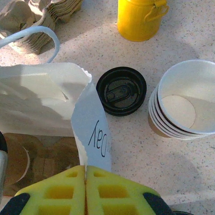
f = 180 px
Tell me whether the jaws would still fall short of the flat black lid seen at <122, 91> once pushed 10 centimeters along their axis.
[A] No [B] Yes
B
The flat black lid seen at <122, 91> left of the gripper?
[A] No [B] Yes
A
